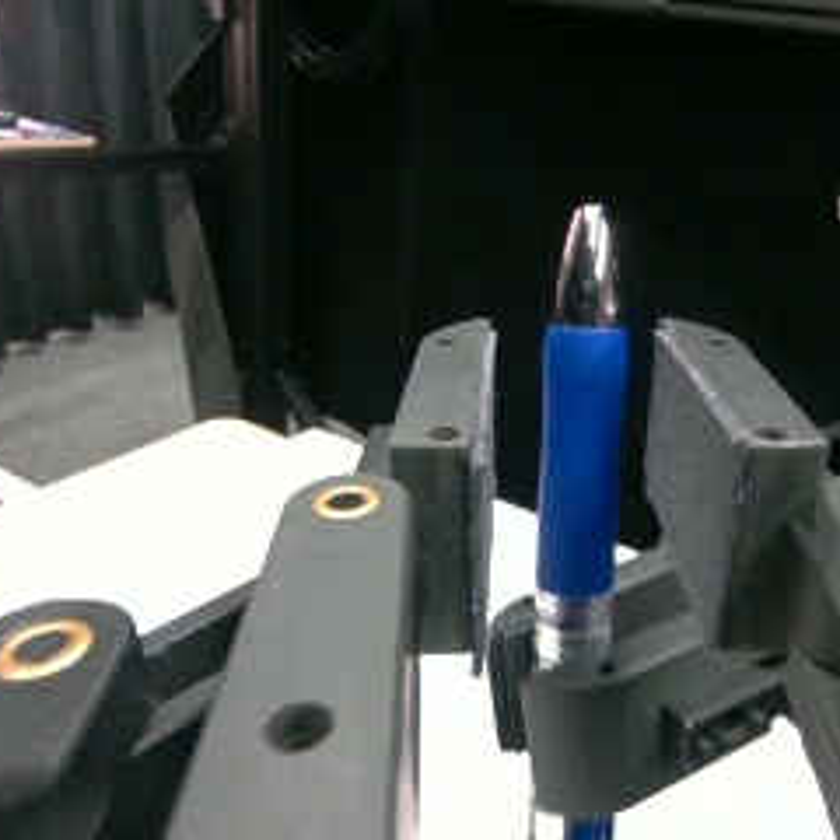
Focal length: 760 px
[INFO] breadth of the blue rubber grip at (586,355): 0.4 inches.
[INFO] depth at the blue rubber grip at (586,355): 4.3 inches.
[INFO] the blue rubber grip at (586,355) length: 1.6 inches.
